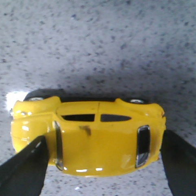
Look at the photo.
Comparing pixel x=102, y=19 and the beetle seen at x=91, y=135, the smaller distance from the camera belongs to the beetle seen at x=91, y=135.
The vector from pixel x=160, y=67 to pixel x=126, y=53 has a length of 1 inch.
Looking at pixel x=154, y=181 and pixel x=126, y=53, the camera sits closer to pixel x=126, y=53.
The vector from the beetle seen at x=91, y=135 to pixel x=9, y=149 has a length of 3 inches.
The camera is separated from pixel x=53, y=111 by 5 inches.
Measured from the camera, pixel x=9, y=149 is 6 inches away.
